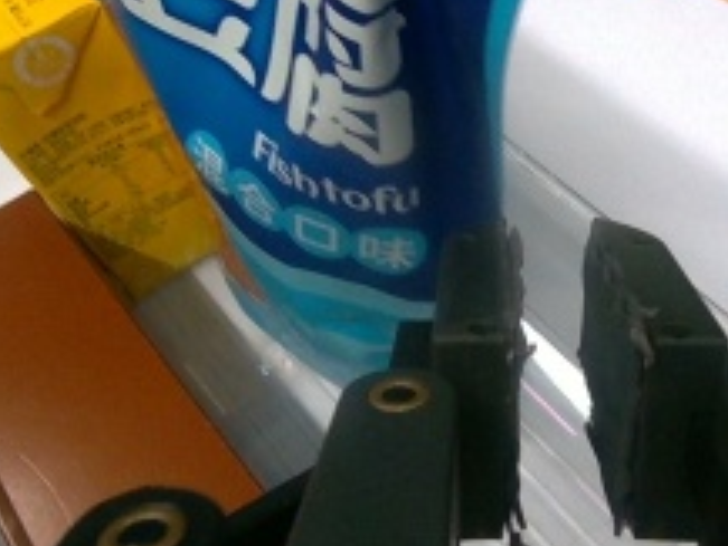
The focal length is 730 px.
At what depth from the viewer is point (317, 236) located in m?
0.152

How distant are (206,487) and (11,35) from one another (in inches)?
4.58

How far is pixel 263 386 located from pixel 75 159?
3.58 inches

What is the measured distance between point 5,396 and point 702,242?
224 millimetres

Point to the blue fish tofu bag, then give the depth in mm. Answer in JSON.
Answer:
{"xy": [320, 68], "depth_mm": 118}

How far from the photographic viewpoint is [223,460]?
176 mm

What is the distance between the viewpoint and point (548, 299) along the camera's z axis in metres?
0.253

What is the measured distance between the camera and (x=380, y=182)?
0.427 feet

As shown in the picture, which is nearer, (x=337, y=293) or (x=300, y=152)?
(x=300, y=152)

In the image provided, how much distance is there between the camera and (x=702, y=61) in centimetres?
30.1

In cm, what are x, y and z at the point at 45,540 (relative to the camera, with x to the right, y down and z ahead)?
(-6.9, 5.9, 17.4)

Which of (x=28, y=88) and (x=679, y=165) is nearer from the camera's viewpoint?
(x=28, y=88)

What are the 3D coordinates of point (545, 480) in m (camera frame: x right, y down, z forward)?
(0.056, 0.064, 0.221)

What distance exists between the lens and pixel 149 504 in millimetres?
65

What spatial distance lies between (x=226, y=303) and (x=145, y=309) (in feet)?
0.094

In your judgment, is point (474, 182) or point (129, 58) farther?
point (129, 58)

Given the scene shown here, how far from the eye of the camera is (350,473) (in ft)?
0.205

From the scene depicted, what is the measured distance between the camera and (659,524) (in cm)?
7.7
